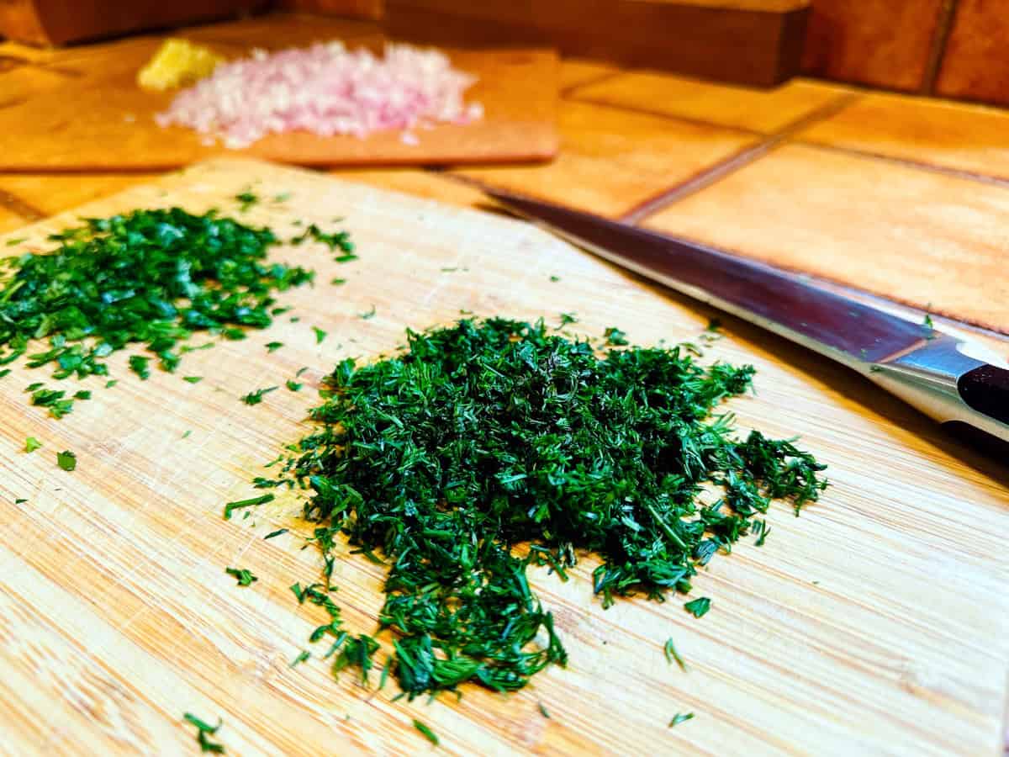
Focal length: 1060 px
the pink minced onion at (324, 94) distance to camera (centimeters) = 42.2
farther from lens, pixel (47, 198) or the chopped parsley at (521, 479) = pixel (47, 198)
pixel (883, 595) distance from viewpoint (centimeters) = 23.1
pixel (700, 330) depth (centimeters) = 29.5
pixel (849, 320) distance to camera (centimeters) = 28.1
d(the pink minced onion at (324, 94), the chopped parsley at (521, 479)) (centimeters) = 23.5
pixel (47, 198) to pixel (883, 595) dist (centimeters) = 29.8
